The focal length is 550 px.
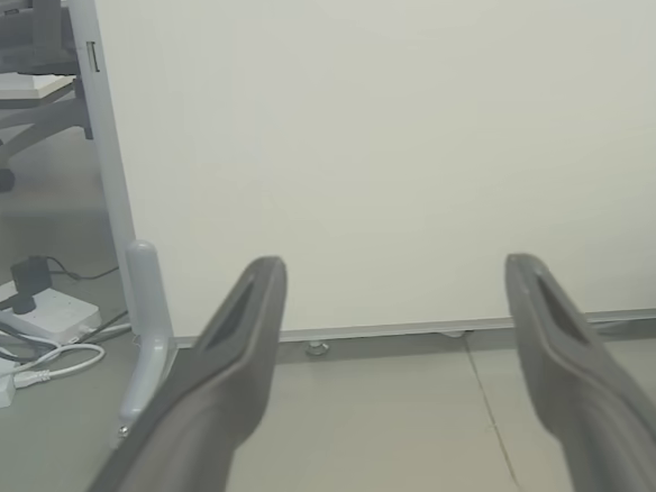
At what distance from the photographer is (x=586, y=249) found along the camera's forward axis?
2.577 feet

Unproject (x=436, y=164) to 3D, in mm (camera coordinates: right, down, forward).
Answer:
(141, -106, 706)

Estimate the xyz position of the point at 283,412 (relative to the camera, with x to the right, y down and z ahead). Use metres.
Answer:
(-0.057, 0.223, 0.780)

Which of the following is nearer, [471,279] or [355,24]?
[355,24]

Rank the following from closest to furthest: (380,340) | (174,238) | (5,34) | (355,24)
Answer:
1. (355,24)
2. (174,238)
3. (380,340)
4. (5,34)

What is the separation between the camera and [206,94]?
2.124ft

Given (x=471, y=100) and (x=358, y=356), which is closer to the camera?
(x=471, y=100)

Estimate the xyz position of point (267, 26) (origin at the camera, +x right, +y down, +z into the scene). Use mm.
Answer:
(-67, -245, 607)

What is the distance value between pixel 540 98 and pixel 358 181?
0.258 meters

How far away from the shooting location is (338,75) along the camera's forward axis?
0.640 metres

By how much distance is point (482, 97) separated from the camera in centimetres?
65.9

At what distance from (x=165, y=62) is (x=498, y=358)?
0.620 meters

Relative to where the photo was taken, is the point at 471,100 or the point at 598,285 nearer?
the point at 471,100

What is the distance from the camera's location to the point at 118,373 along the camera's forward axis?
0.878 m

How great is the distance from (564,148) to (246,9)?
17.25 inches

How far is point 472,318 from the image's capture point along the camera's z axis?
0.841 m

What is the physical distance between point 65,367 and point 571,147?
80.4cm

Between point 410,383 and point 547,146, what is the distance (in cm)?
38.8

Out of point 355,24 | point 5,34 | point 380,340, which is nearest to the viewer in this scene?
point 355,24

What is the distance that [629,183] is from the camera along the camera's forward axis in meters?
0.729

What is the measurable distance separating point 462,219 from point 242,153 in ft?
1.008

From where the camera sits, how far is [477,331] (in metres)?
0.901

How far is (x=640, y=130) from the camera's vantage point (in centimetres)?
68.9
